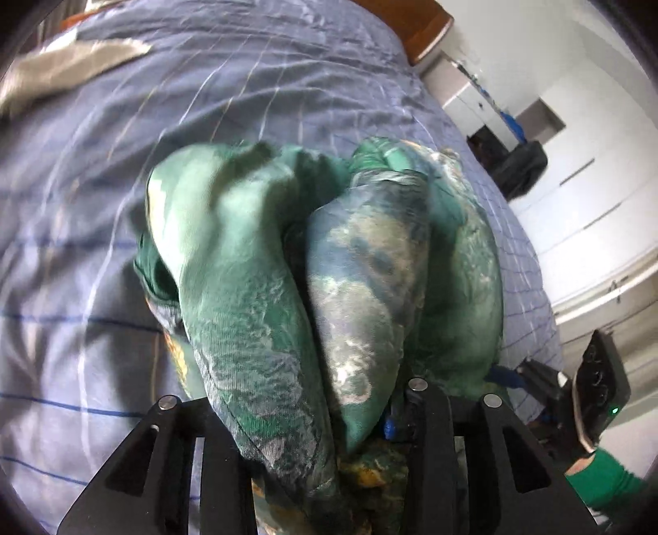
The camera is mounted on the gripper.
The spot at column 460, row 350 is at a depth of 5 in.
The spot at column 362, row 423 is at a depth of 3 in.
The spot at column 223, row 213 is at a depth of 3 in.
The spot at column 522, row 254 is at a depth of 22 in.
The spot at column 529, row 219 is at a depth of 68 in.
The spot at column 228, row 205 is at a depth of 3 in.
